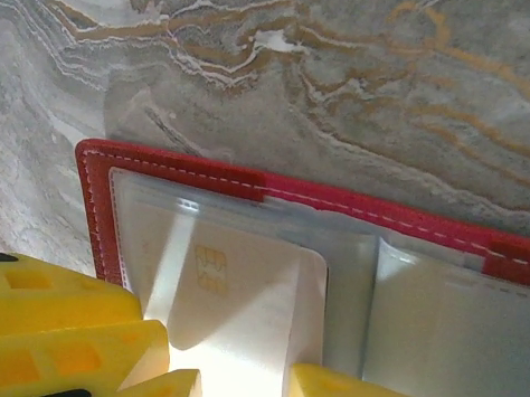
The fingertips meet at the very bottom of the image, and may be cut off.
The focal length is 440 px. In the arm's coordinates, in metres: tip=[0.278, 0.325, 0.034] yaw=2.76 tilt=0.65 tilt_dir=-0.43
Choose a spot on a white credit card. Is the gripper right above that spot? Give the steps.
White credit card: pixel (237, 298)
Spot straight below the gripper: (270, 361)
Offset right in the picture ≈ -0.010 m
Offset up in the picture ≈ 0.013 m
Picture right, in the arm's axes = (cos(yaw), sin(yaw)) = (cos(2.76), sin(2.76)) = (-0.928, 0.372)
Picture up, in the arm's axes = (-sin(yaw), cos(yaw)) = (-0.372, -0.928)
Move = offset right × picture right + offset up × picture up = -0.010 × (-0.928, 0.372) + 0.013 × (-0.372, -0.928) = (0.004, -0.016) m
Target = tip + move = (0.278, 0.325) + (0.004, -0.016) = (0.282, 0.309) m
Length of the move = √(0.004² + (-0.016)²) = 0.016 m
Lined up (within 0.02 m)? 0.016 < 0.02, so yes
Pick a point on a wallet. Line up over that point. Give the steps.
Wallet: pixel (466, 318)
Spot straight below the gripper: (270, 361)
Offset right in the picture ≈ 0.036 m
Offset up in the picture ≈ 0.025 m
Picture right, in the arm's axes = (cos(yaw), sin(yaw)) = (cos(2.76), sin(2.76)) = (-0.928, 0.372)
Picture up, in the arm's axes = (-sin(yaw), cos(yaw)) = (-0.372, -0.928)
Move = offset right × picture right + offset up × picture up = 0.036 × (-0.928, 0.372) + 0.025 × (-0.372, -0.928) = (-0.043, -0.010) m
Target = tip + move = (0.278, 0.325) + (-0.043, -0.010) = (0.235, 0.315) m
Length of the move = √((-0.043)² + (-0.010)²) = 0.044 m
Lined up already (within 0.02 m)? 0.044 ≥ 0.02, so no
